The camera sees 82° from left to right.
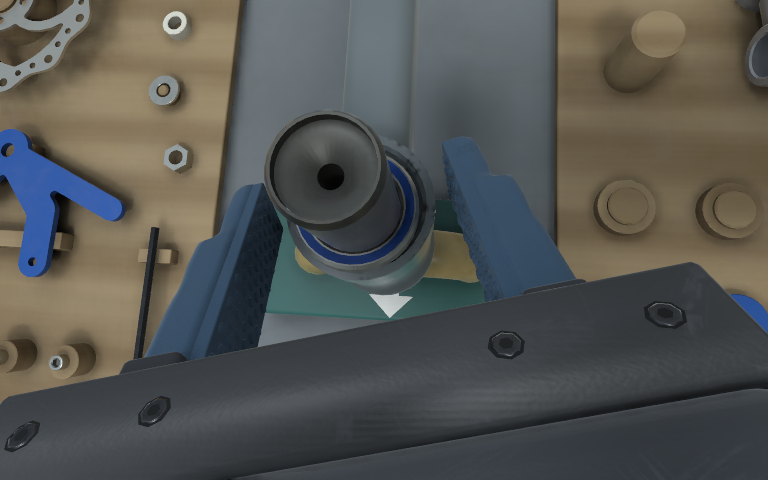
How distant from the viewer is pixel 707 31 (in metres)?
0.299

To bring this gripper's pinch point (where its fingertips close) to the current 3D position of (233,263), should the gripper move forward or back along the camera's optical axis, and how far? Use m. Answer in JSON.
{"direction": "back", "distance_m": 0.038}

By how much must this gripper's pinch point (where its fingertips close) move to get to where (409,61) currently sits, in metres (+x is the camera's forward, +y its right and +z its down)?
(0.026, 0.019, -0.053)

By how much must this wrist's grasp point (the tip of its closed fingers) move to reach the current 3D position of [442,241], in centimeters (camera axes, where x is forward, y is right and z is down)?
(8.8, 4.0, 1.9)

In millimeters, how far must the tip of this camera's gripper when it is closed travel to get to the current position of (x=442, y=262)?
100

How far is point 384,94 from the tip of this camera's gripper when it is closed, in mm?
43

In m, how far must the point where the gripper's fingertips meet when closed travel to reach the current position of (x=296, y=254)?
0.129

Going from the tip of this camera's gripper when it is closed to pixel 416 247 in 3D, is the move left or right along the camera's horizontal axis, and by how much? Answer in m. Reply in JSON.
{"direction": "right", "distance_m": 0.019}

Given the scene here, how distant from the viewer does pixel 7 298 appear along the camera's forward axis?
1.060ft

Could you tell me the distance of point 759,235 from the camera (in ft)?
0.906

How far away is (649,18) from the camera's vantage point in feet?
0.846

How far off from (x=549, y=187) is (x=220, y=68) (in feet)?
0.836

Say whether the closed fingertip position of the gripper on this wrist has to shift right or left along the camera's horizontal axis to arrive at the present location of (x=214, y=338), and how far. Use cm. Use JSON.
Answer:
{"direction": "left", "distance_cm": 2.7}

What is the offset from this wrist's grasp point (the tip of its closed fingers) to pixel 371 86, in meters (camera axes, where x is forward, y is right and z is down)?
(0.020, 0.004, -0.041)

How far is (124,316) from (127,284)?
0.022 meters

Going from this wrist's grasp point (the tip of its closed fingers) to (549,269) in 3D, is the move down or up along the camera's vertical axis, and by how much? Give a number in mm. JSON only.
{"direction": "down", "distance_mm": 24}

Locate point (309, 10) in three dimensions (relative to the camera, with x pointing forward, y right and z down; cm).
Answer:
(34.2, -5.7, -17.7)

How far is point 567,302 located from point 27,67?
0.411 m

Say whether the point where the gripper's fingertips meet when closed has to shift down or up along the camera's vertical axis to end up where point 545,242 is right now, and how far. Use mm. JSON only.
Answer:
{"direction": "down", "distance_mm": 19}

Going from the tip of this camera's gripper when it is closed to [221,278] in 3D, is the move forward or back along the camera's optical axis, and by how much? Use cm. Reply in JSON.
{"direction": "back", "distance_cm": 4.3}
